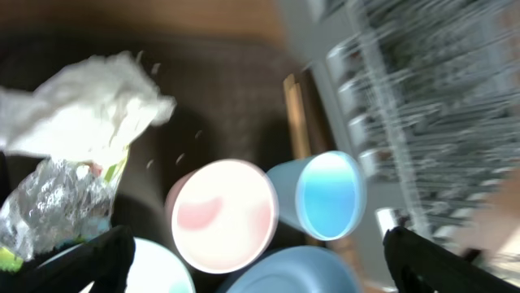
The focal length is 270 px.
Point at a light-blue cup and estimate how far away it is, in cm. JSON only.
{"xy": [318, 182], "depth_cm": 27.3}
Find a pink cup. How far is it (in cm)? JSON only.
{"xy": [224, 215], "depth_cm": 22.5}
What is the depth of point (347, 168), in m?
0.251
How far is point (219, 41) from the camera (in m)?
0.284
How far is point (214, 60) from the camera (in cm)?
28.0
